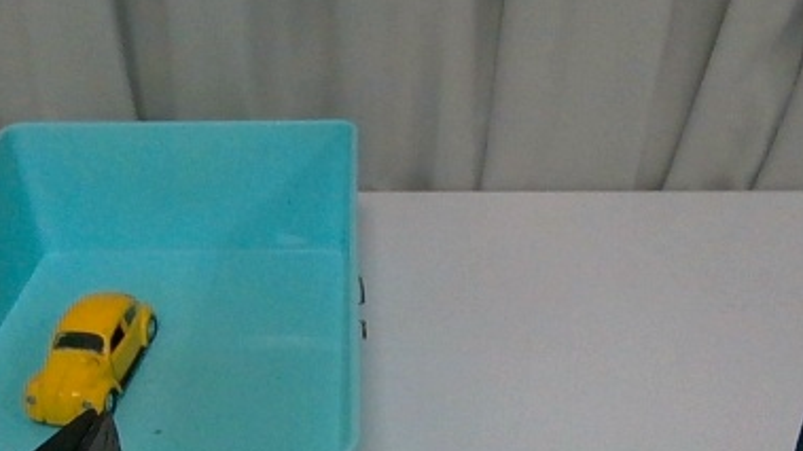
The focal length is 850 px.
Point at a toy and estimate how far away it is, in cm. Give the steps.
Position in the image: (102, 337)
Edge pixels: (51, 342), (126, 381)
Apparent size = √((126 − 51)² + (381 − 342)²) = 85 px
Real size ≈ 4.6 cm
Distance = focal length × real size / apparent size = 850 × 4.6 / 85 = 46.0 cm
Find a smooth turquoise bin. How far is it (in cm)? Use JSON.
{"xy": [215, 221], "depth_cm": 58.4}
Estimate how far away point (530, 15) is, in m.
0.59
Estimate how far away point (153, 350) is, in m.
0.51
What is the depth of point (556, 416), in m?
0.48
